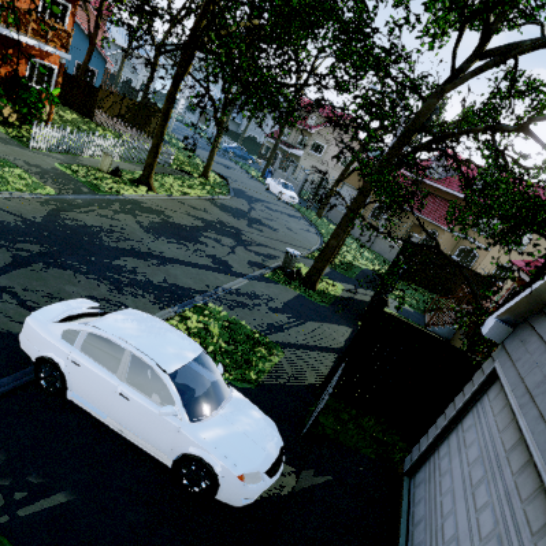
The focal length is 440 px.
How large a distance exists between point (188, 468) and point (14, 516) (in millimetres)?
2231

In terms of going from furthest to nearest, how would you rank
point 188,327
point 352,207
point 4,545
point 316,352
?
1. point 352,207
2. point 316,352
3. point 188,327
4. point 4,545

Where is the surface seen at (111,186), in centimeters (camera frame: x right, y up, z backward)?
(-713, 372, -1893)

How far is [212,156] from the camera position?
31898mm

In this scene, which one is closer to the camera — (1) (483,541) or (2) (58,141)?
(1) (483,541)

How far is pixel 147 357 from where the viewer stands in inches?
234

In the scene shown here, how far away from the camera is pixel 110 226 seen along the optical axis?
1458cm

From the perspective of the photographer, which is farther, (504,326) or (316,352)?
(316,352)

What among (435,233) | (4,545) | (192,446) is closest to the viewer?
(4,545)

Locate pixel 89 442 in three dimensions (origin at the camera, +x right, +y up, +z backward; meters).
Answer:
(-2.66, -2.46, -5.79)

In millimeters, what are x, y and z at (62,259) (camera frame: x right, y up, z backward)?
(-5456, 354, -10766)

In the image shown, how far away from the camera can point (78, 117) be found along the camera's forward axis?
97.3 ft

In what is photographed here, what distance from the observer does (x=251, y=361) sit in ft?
33.8

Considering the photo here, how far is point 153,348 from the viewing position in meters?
6.20

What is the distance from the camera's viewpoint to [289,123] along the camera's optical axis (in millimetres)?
19368

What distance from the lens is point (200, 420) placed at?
5.94 meters

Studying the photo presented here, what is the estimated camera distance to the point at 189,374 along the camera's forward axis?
745cm

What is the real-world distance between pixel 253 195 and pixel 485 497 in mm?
32097

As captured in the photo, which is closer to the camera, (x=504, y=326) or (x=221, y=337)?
(x=504, y=326)

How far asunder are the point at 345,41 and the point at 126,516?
17.8 metres

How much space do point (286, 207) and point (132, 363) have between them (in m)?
32.3

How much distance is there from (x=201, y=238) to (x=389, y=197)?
10.6 metres

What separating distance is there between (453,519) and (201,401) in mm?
3574
